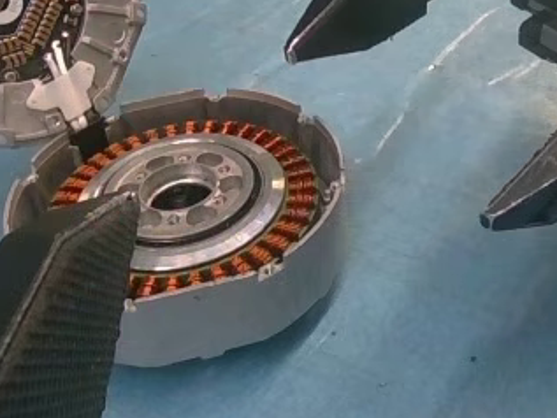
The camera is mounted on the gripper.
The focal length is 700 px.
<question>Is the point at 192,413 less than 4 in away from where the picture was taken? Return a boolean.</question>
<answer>False</answer>
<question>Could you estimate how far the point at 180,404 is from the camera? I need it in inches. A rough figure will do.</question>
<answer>7</answer>
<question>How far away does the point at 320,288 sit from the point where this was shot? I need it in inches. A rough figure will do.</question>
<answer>7</answer>
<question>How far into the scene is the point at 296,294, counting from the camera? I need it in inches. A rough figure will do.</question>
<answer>7</answer>
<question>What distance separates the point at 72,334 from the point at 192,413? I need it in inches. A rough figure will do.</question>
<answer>4</answer>
